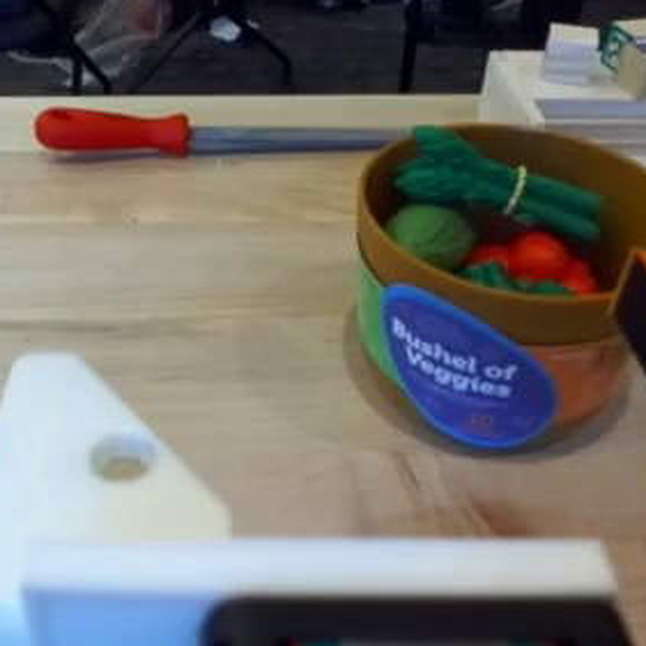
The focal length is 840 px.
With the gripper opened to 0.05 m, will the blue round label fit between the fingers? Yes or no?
No.
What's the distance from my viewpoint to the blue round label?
0.342 m.
